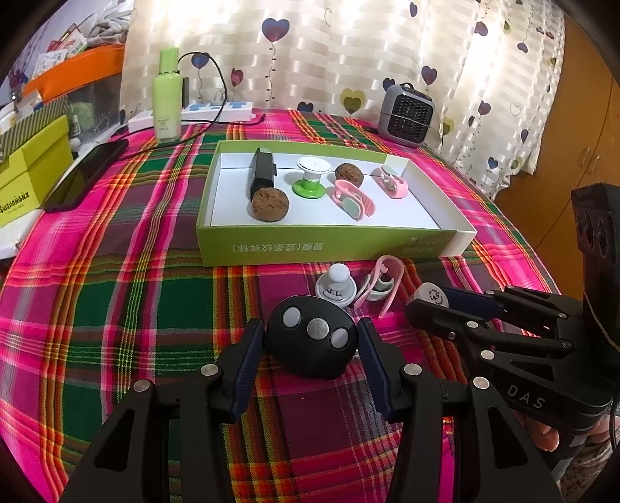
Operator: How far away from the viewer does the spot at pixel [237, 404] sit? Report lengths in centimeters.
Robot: About 6.6 cm from the camera.
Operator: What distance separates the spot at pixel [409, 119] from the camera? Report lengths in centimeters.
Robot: Depth: 40.1 cm.
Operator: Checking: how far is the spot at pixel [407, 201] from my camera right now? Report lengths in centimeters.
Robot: 26.4 cm from the camera.
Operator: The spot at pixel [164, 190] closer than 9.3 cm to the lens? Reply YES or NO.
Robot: NO
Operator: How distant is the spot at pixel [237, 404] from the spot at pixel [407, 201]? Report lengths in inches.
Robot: It comes to 10.7 in.
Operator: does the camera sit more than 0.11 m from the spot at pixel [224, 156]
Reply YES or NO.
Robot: YES
